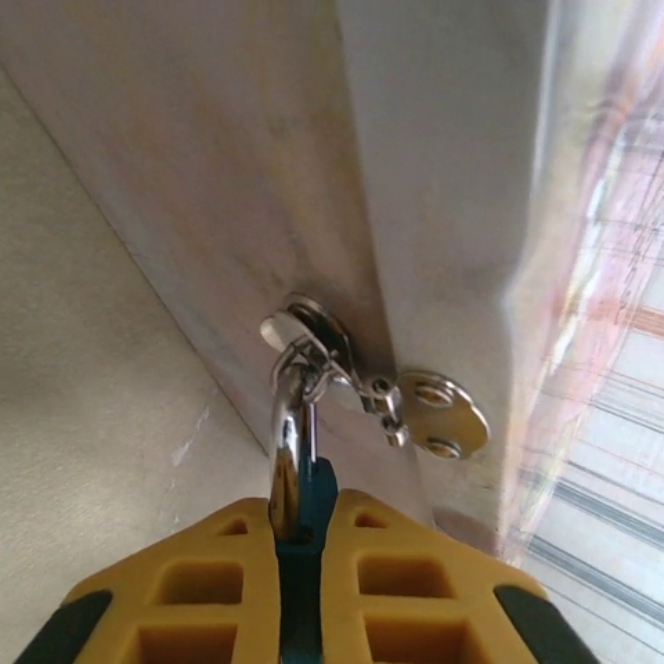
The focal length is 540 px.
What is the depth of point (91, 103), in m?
0.073
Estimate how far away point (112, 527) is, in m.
0.142
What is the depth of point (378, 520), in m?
0.082
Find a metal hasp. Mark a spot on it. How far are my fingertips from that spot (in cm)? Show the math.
Where the fingertips would meet: at (297, 525), depth ≈ 9.4 cm
Metal hasp: at (419, 407), depth ≈ 7.8 cm
Forward = object depth - fingertip depth = 7.8 - 9.4 = -1.6 cm
Right of the fingertips ≈ 1.7 cm
Down from the fingertips ≈ -2.3 cm
Straight-line distance = √(forward² + right² + down²) = √((-1.6)² + 1.7² + (-2.3)²) = 3.3 cm
